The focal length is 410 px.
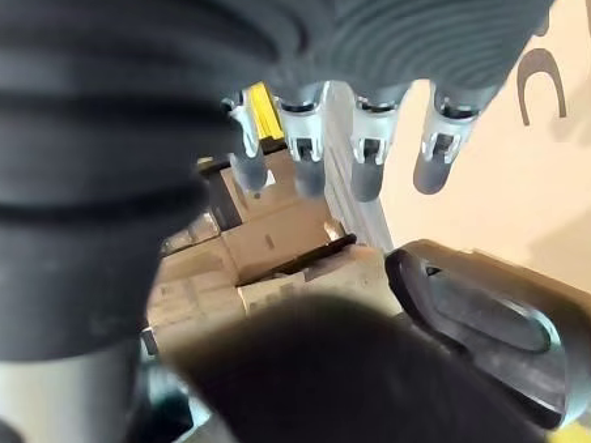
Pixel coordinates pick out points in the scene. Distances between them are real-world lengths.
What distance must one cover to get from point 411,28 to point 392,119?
0.07m

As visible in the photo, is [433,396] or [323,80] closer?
[323,80]

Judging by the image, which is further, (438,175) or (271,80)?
(438,175)

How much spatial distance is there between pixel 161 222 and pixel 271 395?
0.08 metres

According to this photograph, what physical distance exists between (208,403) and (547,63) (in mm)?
308

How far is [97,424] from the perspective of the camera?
74 millimetres

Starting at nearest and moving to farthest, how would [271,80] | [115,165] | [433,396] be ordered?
[115,165]
[271,80]
[433,396]

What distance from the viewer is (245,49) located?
6.6cm

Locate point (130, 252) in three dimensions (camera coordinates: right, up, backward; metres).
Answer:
(-0.024, -0.005, -0.062)

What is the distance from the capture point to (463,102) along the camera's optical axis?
117 mm

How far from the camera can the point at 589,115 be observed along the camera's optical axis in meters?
0.28

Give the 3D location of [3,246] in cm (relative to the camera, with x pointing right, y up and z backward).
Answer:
(-3.7, -0.3, -5.4)

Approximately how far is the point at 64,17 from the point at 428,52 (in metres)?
0.07

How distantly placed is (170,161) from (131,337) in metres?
0.03

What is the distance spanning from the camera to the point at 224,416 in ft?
0.39

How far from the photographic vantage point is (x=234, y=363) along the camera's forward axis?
5.44 inches

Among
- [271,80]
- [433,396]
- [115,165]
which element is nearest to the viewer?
[115,165]

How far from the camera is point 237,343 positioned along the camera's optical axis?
147 mm

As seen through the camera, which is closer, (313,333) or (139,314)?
(139,314)

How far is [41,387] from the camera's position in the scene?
6.5 centimetres

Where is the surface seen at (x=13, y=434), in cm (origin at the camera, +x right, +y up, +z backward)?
(-4.8, -3.6, -6.9)

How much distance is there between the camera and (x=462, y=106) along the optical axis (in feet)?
0.40
